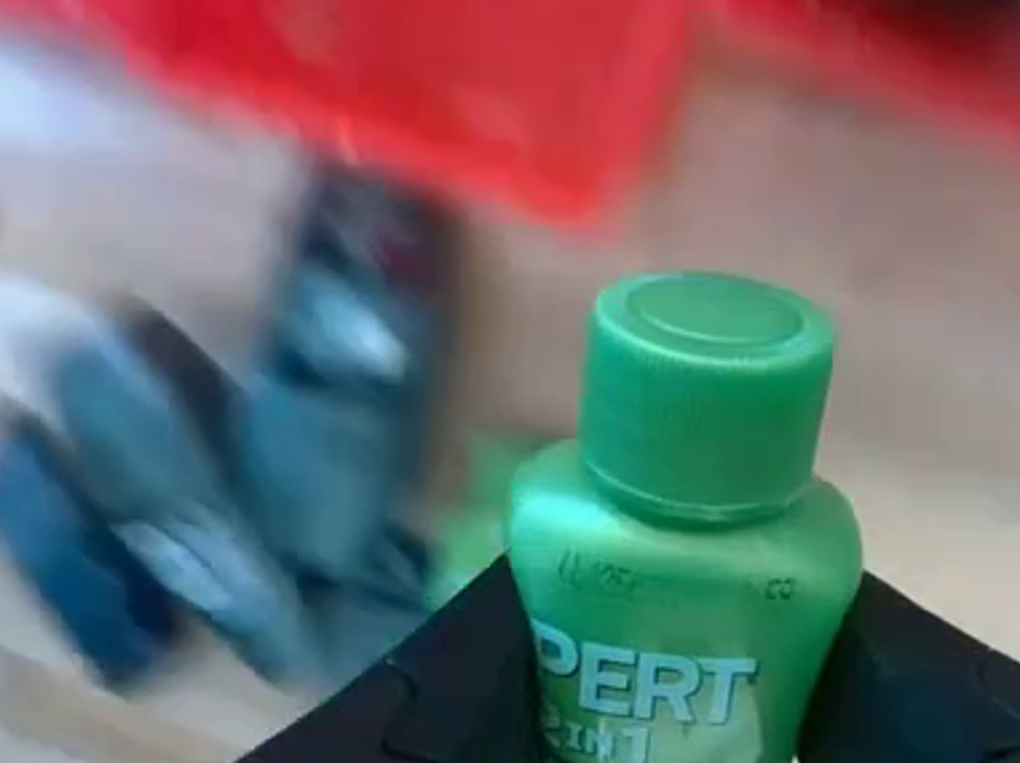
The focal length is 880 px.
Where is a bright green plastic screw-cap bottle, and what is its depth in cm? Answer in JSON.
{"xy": [713, 344], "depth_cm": 7.6}
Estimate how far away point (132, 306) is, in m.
0.267
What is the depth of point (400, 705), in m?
0.066
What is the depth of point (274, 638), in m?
0.238
